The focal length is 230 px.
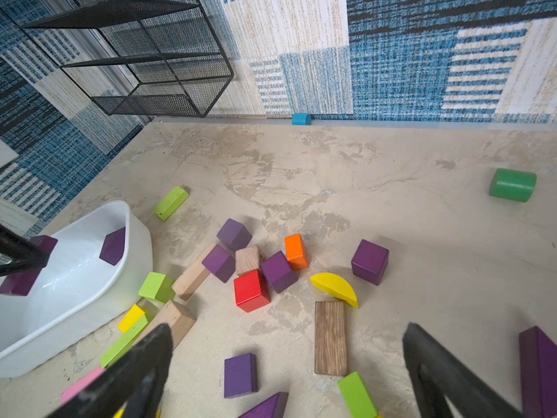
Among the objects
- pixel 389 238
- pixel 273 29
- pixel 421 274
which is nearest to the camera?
pixel 421 274

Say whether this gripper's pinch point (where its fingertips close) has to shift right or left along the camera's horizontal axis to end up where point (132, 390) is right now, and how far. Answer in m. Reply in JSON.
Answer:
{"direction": "left", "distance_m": 0.049}

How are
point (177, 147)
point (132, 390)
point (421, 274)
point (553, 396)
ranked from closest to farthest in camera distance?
point (132, 390), point (553, 396), point (421, 274), point (177, 147)

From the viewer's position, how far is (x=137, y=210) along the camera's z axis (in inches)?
18.46

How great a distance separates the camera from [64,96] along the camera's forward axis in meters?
0.602

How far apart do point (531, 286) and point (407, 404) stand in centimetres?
15.3

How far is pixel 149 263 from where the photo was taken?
13.93 inches

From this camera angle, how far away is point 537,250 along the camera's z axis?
218 millimetres

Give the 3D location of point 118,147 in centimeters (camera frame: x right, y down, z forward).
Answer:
(-47.6, -17.1, 72.0)

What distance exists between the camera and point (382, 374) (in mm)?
208

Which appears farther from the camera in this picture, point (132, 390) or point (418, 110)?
point (418, 110)

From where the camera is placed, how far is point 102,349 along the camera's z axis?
1.050 feet

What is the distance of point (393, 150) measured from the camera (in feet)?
1.136

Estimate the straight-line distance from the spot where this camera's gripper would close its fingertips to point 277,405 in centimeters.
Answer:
15.1

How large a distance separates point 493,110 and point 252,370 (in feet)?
1.504

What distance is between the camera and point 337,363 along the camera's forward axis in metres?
0.211

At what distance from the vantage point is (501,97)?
0.317m

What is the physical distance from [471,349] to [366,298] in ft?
0.303

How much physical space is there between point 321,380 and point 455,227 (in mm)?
209

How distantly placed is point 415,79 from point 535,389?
0.362 metres

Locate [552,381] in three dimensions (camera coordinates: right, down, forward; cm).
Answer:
(18.9, 11.1, 15.3)

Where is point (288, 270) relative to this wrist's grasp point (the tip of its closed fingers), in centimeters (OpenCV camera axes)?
(0.6, 1.4, 16.8)

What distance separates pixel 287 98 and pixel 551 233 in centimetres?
43.2

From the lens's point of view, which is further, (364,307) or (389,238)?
(389,238)

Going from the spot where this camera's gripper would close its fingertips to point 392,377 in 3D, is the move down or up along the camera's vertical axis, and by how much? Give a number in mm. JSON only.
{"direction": "down", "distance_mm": 89}

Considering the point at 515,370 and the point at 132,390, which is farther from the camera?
the point at 515,370

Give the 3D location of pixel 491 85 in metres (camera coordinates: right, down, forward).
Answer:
(0.298, -0.160, 0.313)
